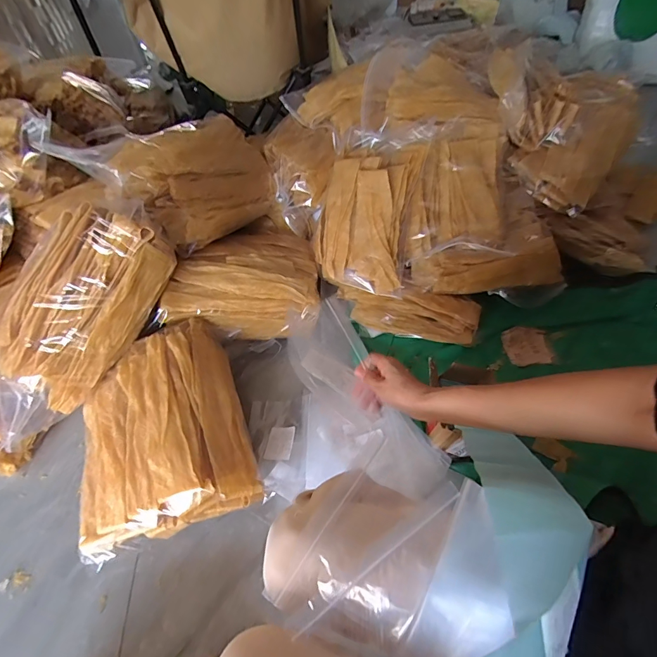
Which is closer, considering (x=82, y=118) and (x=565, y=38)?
(x=82, y=118)

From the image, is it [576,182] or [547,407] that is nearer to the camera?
[547,407]

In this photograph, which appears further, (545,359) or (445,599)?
(545,359)

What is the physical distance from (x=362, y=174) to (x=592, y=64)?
1.39m

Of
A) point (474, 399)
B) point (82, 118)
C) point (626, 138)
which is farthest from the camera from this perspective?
point (82, 118)

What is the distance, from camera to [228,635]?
24.56 inches

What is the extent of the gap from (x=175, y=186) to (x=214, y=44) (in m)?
0.54

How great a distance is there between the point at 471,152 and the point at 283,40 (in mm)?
617

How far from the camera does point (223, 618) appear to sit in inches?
25.44

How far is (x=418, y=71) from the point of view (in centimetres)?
109.6

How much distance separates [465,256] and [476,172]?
228 millimetres

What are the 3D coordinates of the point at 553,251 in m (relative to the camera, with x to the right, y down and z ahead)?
(0.548, -0.186, 0.920)

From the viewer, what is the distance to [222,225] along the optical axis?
3.040 ft

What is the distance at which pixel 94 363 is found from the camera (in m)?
0.74

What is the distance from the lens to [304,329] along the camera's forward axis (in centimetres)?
93.0

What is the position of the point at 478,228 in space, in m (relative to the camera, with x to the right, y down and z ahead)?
(0.370, -0.244, 0.940)

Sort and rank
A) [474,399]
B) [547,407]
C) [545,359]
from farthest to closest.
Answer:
[545,359], [474,399], [547,407]

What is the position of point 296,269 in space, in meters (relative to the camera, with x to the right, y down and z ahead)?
(-0.078, -0.146, 0.969)

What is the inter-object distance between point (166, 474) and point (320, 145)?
921mm

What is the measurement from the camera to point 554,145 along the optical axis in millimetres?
1014

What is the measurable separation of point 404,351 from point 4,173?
1003 mm

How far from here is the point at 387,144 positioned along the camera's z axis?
1.05m

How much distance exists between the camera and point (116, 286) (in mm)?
717
